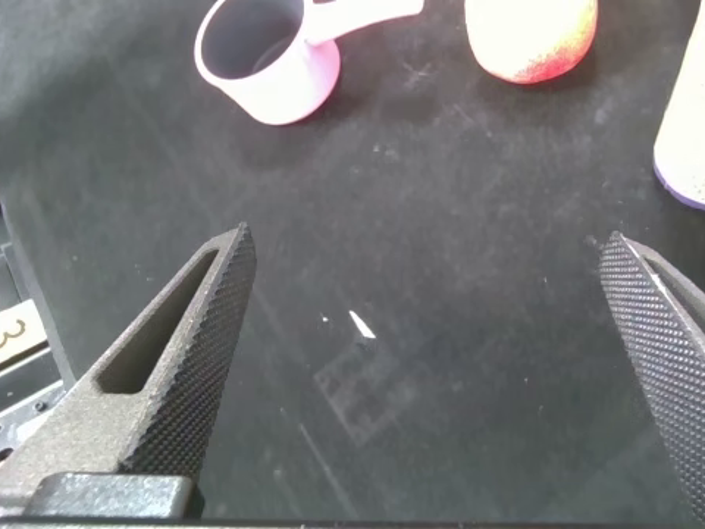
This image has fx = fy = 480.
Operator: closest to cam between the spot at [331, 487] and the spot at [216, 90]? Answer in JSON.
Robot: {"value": "spot at [331, 487]"}
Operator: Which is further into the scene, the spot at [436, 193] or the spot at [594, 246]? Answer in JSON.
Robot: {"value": "spot at [436, 193]"}
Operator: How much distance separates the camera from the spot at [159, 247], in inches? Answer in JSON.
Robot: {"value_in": 14.6}
